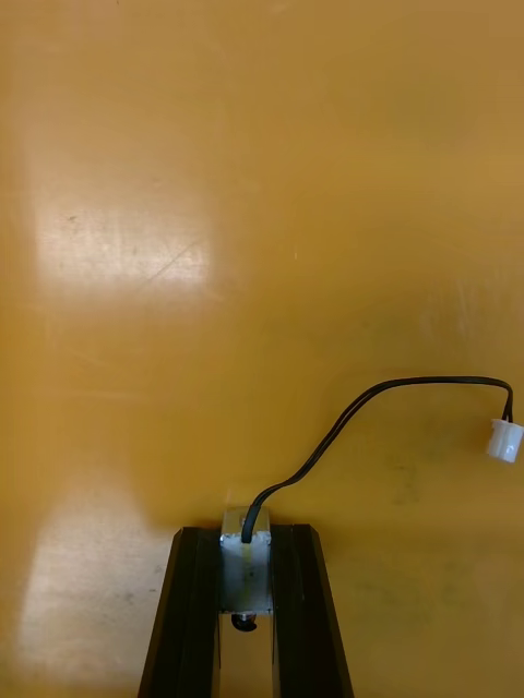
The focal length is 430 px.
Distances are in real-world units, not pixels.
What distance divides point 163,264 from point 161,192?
0.59 inches

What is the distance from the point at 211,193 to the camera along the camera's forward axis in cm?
8.9

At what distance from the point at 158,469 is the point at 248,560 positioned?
0.092ft

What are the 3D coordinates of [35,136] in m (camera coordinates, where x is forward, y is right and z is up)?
(0.089, -0.046, 0.043)

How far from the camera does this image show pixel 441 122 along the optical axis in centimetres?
8.5

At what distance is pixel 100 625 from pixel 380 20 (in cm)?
15.0

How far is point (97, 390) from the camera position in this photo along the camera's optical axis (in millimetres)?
97

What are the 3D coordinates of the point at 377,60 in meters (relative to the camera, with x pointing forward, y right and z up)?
(0.084, 0.025, 0.055)

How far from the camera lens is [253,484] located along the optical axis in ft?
0.323

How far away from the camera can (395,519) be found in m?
0.098

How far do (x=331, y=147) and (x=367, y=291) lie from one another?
3.0 centimetres

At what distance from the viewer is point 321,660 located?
6.7cm

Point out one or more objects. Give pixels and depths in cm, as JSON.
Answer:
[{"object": "white plug", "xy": [504, 441], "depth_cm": 9.1}]

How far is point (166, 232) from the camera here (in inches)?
3.58

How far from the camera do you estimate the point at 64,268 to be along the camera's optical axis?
9.3cm
